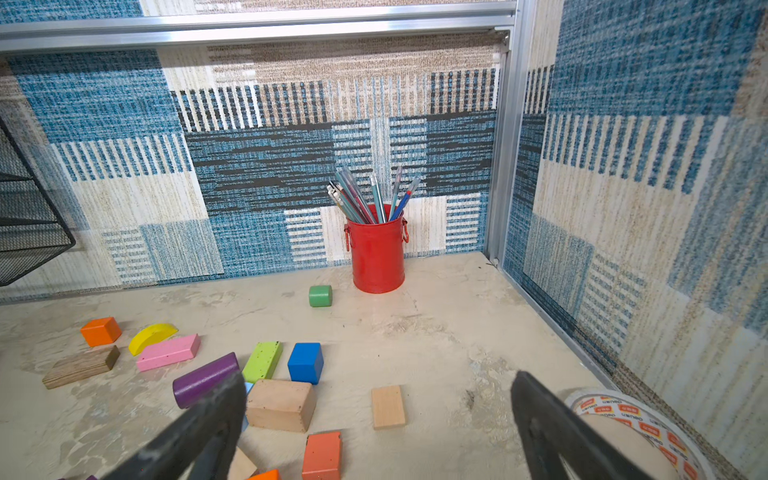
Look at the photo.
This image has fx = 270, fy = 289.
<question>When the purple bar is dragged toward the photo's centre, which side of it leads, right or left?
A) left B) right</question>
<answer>B) right</answer>
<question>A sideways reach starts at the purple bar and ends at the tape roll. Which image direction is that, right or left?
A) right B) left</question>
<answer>A) right</answer>
